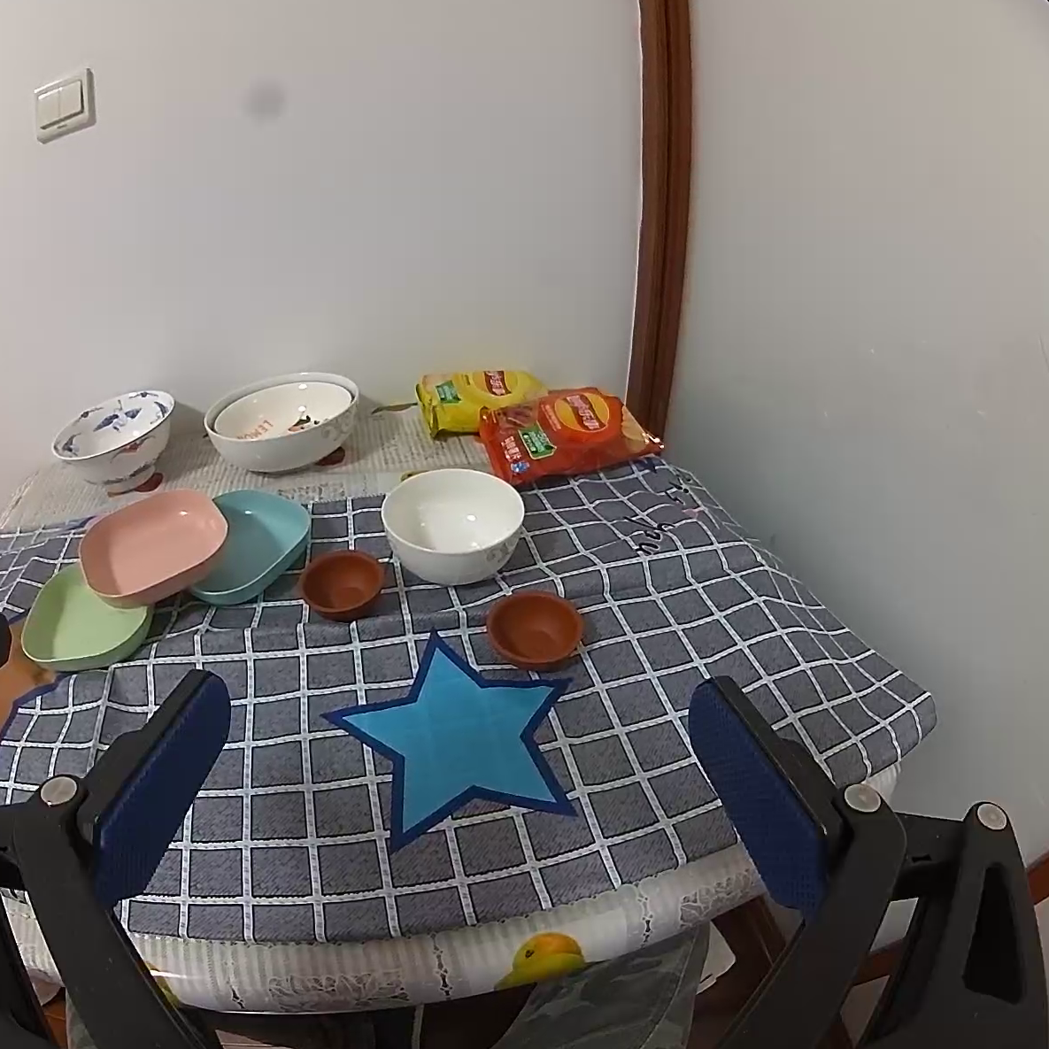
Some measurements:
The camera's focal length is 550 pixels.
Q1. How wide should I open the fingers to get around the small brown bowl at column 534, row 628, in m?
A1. About 0.07 meters, judging by the image.

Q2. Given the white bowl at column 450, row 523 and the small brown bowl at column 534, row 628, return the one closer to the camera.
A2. Should be the small brown bowl.

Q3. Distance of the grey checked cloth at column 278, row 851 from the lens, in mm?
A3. Estimated at 279 millimeters.

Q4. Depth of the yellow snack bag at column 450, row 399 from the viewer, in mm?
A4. It's about 667 millimeters away.

